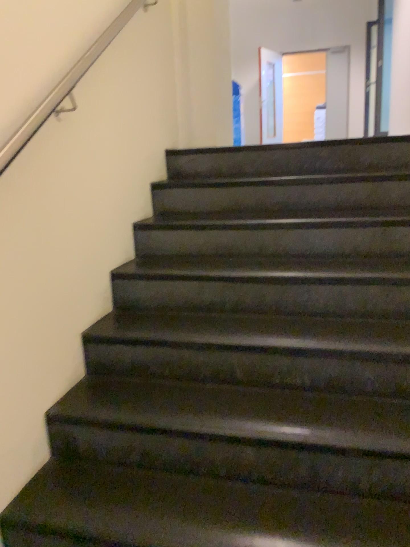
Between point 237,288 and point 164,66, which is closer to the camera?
point 237,288

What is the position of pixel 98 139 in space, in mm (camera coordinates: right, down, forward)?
(-423, -513, 1822)

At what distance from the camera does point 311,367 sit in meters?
1.49

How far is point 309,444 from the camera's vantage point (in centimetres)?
128

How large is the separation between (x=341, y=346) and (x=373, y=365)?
112mm

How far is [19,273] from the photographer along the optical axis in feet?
4.42

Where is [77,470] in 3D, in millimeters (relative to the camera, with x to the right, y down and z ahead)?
(-402, 641, 1444)

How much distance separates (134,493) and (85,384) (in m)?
0.46

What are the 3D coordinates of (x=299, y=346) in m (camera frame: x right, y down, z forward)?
(0.32, 0.26, 1.52)

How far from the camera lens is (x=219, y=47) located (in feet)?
8.63

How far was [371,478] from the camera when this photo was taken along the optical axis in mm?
1223

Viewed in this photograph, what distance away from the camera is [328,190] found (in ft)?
6.98

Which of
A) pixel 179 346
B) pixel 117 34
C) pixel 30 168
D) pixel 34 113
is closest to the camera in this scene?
pixel 34 113

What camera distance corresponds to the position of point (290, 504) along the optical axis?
4.09 feet

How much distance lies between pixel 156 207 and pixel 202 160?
1.35ft

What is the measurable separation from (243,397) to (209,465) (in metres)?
0.25

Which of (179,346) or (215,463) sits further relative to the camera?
(179,346)

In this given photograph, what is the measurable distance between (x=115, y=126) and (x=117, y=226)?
432 millimetres

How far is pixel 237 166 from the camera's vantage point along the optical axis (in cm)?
244

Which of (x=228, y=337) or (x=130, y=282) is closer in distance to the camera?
(x=228, y=337)

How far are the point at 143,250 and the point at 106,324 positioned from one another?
0.44 m

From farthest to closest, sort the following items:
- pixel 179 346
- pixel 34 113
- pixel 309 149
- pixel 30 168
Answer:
pixel 309 149 > pixel 179 346 > pixel 30 168 > pixel 34 113

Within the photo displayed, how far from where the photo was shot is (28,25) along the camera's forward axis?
4.52 feet
